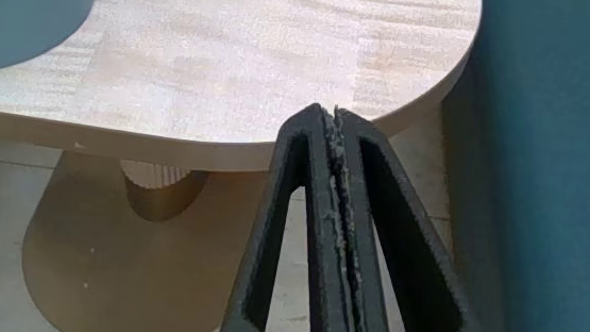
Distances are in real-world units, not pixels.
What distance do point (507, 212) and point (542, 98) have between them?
15.3cm

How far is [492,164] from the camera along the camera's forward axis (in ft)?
2.571

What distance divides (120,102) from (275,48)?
7.9cm

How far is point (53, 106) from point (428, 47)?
18.3 centimetres

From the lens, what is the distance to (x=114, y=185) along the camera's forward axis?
1.171 meters

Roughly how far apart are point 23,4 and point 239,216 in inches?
33.56

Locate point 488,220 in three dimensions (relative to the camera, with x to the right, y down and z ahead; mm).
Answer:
(214, 61, 775)

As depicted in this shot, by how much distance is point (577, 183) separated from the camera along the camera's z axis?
0.713m

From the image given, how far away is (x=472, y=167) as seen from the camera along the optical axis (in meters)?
0.880

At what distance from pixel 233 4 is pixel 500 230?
47.5 centimetres

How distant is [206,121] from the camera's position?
1.000ft

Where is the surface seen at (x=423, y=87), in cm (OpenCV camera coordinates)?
(6.1, -3.8, 33.5)

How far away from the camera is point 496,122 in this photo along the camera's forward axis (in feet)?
2.644

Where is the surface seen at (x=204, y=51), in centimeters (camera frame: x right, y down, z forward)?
(-4.4, -5.5, 33.1)

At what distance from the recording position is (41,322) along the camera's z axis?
100.4 cm

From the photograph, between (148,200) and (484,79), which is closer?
(484,79)

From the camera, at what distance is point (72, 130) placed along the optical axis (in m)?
0.304

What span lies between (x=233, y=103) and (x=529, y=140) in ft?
1.727

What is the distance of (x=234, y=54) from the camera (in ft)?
1.083
